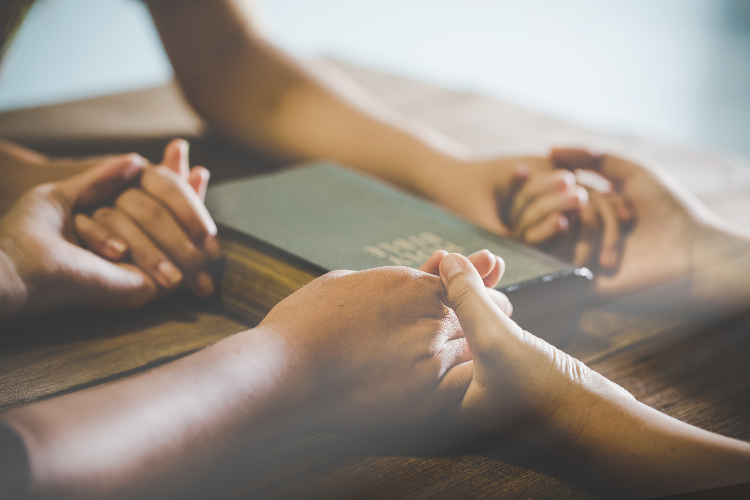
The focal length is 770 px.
<question>does the book cover at (x=365, y=238) sit closer to the lens than the point at (x=89, y=405) does
(Y/N)</question>
<answer>N</answer>
<question>The point at (x=13, y=238) — depth (millimetres)? Use a full sentence.</question>
<answer>Relative to the camera, the point at (x=13, y=238) sits at a depth of 414 mm.</answer>
<question>How far away does the point at (x=30, y=355) sit from the point where this was shot (millimetres)? Use a full sentence.</question>
<answer>From the lens, the point at (x=30, y=355) is about 391 mm away.</answer>
<question>quick q: the point at (x=30, y=264) under 200 mm from the cam? (Y/N)</question>
<answer>N</answer>
